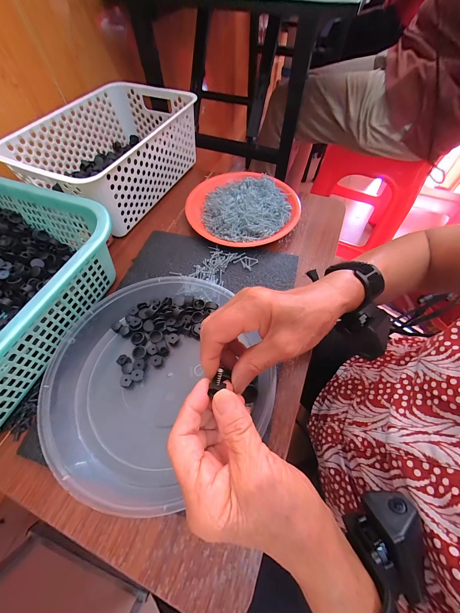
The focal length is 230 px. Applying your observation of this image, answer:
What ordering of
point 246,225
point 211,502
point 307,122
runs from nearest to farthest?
point 211,502 < point 246,225 < point 307,122

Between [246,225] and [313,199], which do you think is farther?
[313,199]

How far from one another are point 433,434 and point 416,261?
17.2cm

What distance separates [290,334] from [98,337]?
260mm

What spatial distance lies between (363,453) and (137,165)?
1.586 feet

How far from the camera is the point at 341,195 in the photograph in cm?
103.4

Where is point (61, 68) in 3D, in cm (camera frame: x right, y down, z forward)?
(-31.4, -44.1, 43.3)

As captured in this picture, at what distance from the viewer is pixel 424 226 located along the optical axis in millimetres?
1064

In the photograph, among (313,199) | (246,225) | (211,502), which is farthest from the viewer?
(313,199)

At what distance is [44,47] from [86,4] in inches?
5.74

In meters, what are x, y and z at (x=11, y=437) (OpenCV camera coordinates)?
(-0.241, 0.145, 0.257)

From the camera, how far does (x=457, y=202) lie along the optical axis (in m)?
0.974

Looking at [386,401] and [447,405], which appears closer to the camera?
[447,405]

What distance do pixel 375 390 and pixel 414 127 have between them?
653 mm

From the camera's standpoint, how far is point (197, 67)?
0.595 m

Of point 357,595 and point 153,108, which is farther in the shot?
point 153,108

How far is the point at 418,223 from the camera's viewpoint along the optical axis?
41.38 inches

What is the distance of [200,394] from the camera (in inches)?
6.75

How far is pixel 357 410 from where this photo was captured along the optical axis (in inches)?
11.09

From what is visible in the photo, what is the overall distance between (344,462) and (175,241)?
1.275 ft

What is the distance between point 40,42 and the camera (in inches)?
15.53

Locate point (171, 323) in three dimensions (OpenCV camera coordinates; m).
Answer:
(-0.075, 0.022, 0.299)

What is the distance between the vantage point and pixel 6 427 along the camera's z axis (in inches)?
10.05
